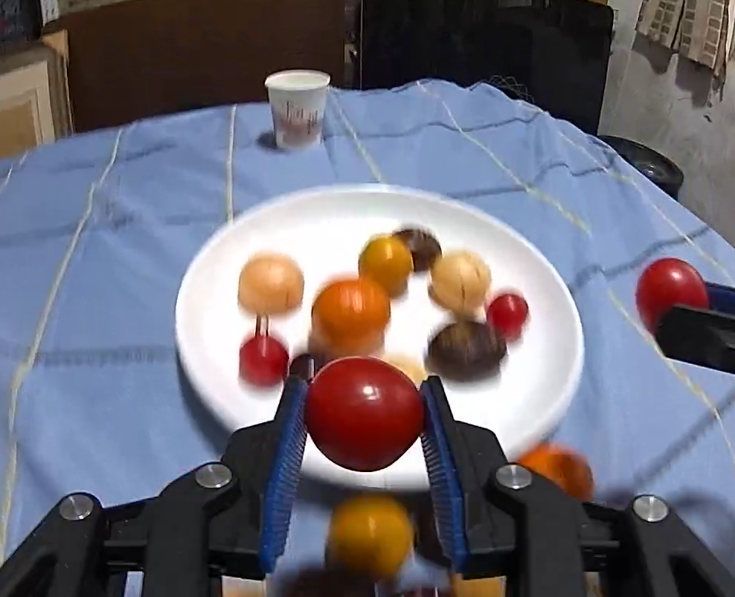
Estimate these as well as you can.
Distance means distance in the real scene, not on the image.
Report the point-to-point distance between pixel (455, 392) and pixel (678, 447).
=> 0.159 m.
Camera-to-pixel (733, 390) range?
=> 0.266 m.
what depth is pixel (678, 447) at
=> 0.238 m.
